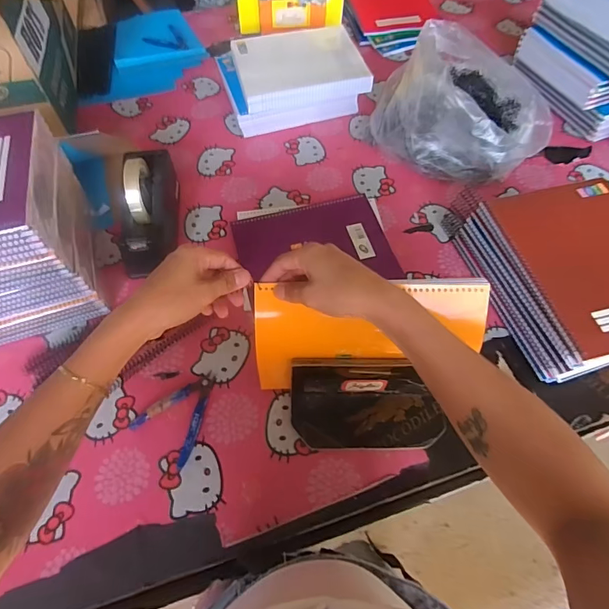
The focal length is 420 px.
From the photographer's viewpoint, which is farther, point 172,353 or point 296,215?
point 296,215

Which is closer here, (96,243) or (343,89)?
(96,243)

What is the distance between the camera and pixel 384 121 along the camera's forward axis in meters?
0.782

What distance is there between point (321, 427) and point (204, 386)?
16.9 centimetres

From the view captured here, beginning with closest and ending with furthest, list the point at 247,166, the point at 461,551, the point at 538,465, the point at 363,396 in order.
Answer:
the point at 538,465, the point at 363,396, the point at 247,166, the point at 461,551

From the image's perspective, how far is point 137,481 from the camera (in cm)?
53.5

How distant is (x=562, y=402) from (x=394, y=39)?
88.3 centimetres

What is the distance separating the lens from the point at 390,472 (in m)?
0.555

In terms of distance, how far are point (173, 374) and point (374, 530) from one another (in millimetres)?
1053

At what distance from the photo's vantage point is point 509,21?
1.075m

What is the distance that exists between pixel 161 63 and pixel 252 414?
2.895 ft

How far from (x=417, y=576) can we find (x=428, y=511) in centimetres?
18.0

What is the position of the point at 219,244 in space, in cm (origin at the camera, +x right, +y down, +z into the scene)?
(-15.0, -10.6, 71.2)

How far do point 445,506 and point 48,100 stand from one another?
149.2 centimetres

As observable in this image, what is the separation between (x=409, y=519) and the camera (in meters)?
1.372

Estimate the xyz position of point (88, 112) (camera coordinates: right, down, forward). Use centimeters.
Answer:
(-48.3, -43.1, 87.3)

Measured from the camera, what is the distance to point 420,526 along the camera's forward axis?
1.362 metres

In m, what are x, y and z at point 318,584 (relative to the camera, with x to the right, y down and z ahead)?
(0.010, 0.235, 0.375)

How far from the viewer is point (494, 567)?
1302mm

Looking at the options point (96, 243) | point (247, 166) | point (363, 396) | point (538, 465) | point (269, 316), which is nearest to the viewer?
point (538, 465)

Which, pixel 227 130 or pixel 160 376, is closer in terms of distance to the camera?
pixel 160 376

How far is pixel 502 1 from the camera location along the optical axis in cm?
112.6

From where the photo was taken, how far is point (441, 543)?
1.368m
